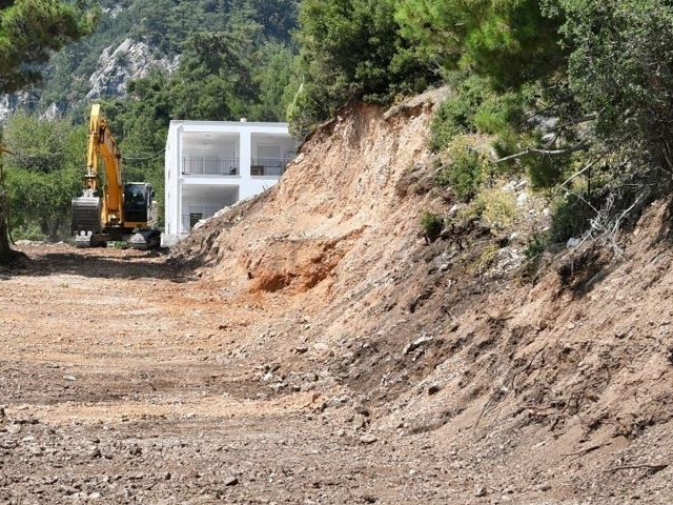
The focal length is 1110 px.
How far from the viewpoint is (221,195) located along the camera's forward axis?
4872 cm

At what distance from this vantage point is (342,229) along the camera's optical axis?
2027cm

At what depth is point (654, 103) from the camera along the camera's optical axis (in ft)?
28.9

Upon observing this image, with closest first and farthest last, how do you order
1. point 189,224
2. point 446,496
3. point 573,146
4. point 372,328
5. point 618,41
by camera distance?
point 446,496
point 618,41
point 573,146
point 372,328
point 189,224

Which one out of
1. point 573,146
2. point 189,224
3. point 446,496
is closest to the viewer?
point 446,496

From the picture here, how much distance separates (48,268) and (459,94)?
11.5 meters

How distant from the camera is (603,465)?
6992 millimetres

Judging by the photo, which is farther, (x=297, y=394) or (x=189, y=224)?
(x=189, y=224)

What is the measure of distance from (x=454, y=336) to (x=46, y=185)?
158ft

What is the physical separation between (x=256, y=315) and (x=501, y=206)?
20.5ft

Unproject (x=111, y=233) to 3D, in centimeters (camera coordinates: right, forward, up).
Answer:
(-695, 3465, 60)

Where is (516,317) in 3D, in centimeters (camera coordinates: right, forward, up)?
(164, 1009, -59)

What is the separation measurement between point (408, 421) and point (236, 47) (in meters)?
65.2

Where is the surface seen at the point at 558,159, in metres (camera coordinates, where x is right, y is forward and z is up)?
(2.29, 11.40, 0.96)

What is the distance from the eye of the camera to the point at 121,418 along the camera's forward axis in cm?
1082

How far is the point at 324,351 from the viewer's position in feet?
44.6

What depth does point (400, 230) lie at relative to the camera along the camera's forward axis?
664 inches

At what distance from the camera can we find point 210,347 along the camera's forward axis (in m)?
15.4

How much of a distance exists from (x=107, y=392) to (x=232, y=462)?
3948 mm

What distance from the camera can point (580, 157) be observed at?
1121 centimetres

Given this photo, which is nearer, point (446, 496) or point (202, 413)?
point (446, 496)

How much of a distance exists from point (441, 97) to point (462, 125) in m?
3.17

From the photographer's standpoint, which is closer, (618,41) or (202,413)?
(618,41)
